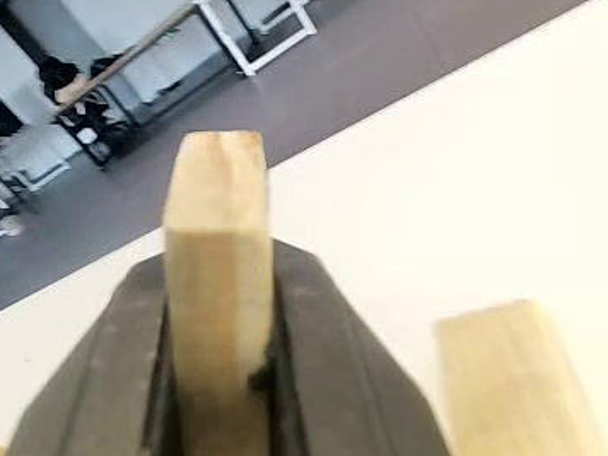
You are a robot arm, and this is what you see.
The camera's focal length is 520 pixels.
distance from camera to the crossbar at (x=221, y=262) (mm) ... 63
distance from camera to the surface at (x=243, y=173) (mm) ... 69
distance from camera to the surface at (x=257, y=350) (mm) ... 67
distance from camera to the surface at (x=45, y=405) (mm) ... 60
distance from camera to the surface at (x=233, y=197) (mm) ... 65
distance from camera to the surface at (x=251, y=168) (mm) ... 71
